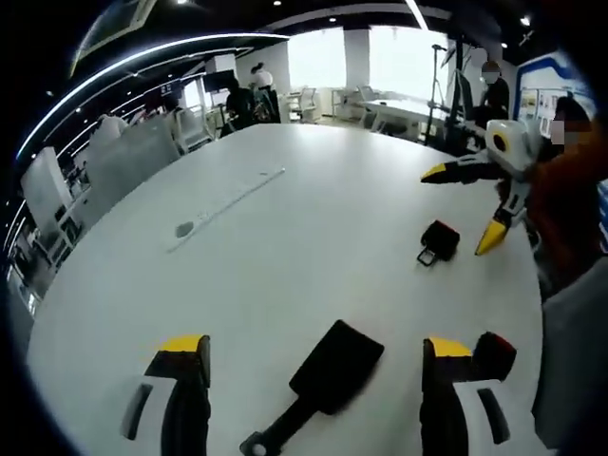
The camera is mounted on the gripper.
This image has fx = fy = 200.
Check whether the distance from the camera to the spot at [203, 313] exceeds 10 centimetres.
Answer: yes
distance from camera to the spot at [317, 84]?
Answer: 351.4 centimetres
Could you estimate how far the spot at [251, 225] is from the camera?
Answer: 31.0 centimetres
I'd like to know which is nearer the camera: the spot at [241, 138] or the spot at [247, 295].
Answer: the spot at [247, 295]
